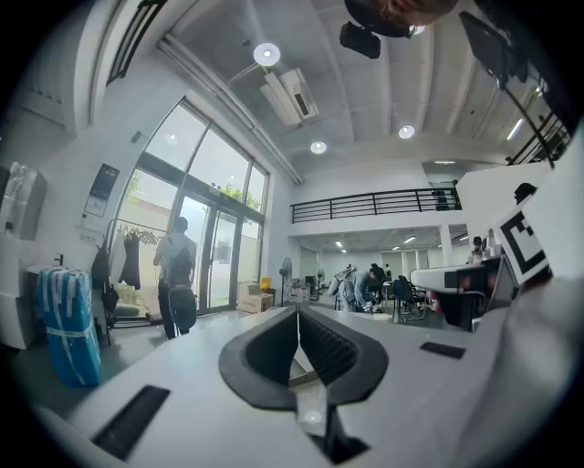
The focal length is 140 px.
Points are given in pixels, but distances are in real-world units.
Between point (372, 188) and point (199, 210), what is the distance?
4840 millimetres

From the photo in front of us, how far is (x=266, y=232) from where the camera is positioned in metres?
4.034

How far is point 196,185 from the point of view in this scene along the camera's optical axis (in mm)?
2290

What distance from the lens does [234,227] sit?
10.639 feet

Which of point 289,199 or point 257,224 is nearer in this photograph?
point 257,224

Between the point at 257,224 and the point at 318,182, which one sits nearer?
the point at 257,224

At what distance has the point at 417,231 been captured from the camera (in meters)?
3.708

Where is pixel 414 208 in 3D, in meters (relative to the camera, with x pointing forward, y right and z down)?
(3.322, 3.611, -0.820)

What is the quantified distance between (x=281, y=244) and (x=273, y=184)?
6.644ft

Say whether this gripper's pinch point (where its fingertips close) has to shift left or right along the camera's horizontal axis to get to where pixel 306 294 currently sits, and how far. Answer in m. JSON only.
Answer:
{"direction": "right", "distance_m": 0.370}

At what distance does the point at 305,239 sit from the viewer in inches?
237.02

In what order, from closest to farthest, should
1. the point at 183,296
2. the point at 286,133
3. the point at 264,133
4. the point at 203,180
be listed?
the point at 183,296 < the point at 203,180 < the point at 264,133 < the point at 286,133

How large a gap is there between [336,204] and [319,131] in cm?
266.0

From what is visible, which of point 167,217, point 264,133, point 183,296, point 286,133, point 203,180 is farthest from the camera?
point 286,133

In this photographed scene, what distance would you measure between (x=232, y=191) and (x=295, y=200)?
8.515ft

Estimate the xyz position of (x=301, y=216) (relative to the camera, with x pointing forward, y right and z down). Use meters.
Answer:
(5.009, 0.263, -0.733)

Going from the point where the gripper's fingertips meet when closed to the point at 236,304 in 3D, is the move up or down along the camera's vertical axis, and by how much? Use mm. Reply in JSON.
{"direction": "down", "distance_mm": 1596}

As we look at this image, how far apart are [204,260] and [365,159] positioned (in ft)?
18.836

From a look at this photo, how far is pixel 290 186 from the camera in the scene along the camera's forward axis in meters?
5.346

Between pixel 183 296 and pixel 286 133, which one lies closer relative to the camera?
pixel 183 296

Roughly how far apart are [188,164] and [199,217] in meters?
1.068

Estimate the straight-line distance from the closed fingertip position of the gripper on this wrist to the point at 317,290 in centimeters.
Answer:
669.5

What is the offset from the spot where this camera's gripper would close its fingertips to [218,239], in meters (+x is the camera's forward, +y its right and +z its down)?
(2.711, -1.688, 0.011)

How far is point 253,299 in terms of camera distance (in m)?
2.749

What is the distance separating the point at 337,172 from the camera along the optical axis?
471.3cm

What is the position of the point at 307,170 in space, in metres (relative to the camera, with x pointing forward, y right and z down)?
(5.294, 0.552, -2.686)

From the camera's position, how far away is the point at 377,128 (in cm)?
364.2
